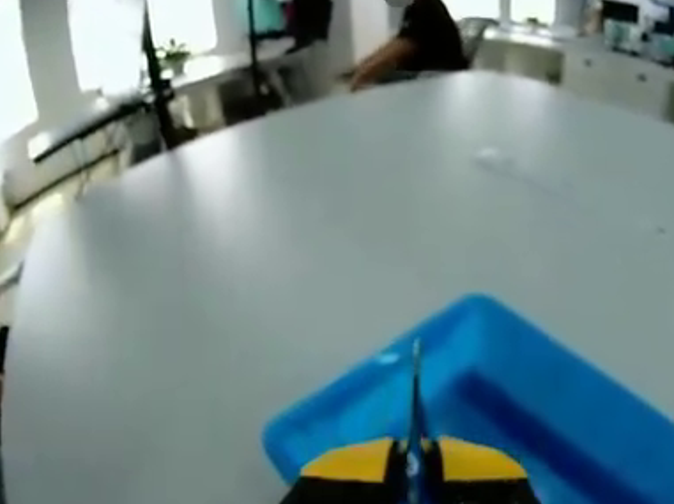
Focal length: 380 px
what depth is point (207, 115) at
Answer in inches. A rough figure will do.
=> 100 inches
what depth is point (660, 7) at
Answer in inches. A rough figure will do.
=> 101 inches
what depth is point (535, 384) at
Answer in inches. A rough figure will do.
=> 6 inches
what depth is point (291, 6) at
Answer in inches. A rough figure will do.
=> 77 inches
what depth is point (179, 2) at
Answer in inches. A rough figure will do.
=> 118 inches
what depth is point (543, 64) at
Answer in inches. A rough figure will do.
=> 108 inches
